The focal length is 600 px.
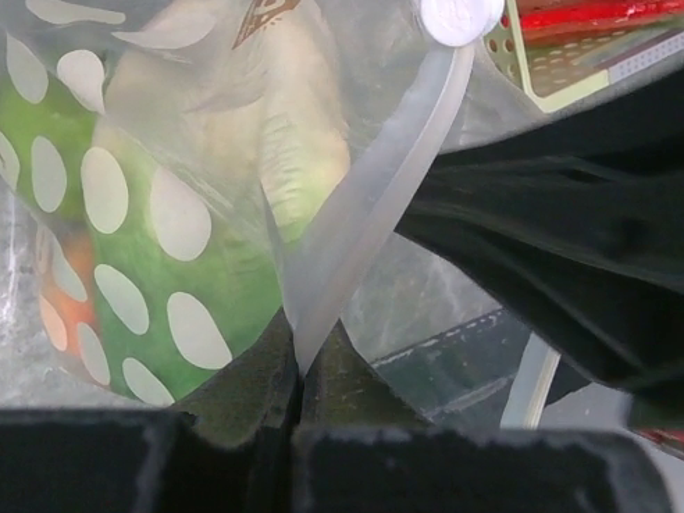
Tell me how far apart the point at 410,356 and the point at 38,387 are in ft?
0.858

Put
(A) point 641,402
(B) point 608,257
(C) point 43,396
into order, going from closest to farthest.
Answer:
(B) point 608,257 → (A) point 641,402 → (C) point 43,396

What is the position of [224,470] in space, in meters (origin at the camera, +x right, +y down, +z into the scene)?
(-0.008, 0.015, 0.043)

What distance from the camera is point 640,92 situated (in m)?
0.106

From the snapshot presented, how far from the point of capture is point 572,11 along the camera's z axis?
372 millimetres

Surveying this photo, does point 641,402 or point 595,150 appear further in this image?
point 641,402

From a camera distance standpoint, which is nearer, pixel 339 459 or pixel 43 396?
pixel 339 459

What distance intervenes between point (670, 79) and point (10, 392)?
36.9cm

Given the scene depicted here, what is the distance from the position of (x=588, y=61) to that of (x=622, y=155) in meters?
0.313

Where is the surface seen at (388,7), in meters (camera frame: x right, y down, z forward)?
(0.010, -0.055, 0.130)

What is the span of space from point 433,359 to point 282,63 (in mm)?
374

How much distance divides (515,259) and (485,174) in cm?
2.3

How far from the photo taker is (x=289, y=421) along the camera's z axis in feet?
0.260

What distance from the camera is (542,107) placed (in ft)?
1.147

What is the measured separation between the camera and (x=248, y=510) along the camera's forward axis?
0.168ft

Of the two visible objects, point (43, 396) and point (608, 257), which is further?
point (43, 396)

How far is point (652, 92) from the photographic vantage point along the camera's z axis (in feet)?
0.340

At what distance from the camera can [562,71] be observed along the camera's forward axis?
0.375 m

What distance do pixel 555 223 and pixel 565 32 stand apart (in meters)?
0.345

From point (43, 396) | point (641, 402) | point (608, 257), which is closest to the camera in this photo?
point (608, 257)

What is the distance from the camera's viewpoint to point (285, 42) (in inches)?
5.57

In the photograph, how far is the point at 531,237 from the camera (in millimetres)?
116

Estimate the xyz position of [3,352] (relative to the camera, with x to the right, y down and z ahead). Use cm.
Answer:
(-19.4, 5.5, 34.1)
